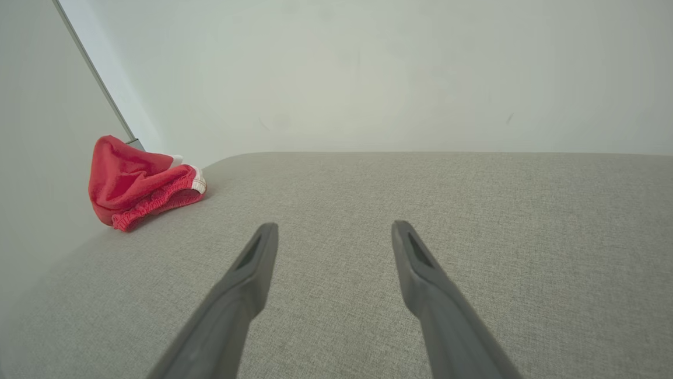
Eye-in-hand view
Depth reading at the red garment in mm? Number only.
398
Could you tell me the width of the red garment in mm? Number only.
145
